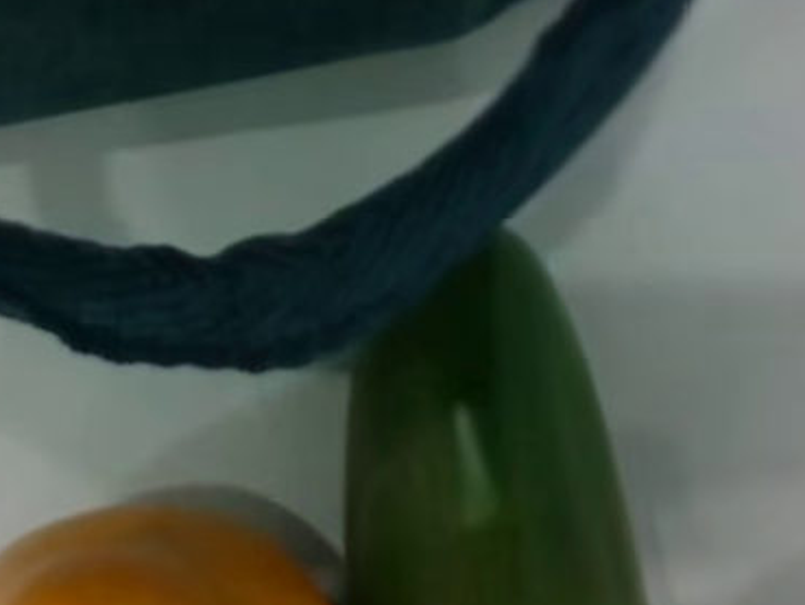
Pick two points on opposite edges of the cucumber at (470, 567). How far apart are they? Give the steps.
Real size ≈ 4.6 cm
Endpoints: (345, 594), (631, 533)
Size in pixels = √((631 - 345)² + (594 - 533)²) = 292 px
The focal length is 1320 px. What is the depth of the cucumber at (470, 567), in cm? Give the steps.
Depth = focal length · real size / size in pixels = 1320 · 4.6 / 292 = 20.8 cm
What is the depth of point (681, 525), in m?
0.24
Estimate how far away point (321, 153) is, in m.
0.27
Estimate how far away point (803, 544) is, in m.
0.24
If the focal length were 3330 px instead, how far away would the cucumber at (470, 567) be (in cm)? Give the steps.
Depth = focal length · real size / size in pixels = 3330 · 4.6 / 292 = 52.5 cm
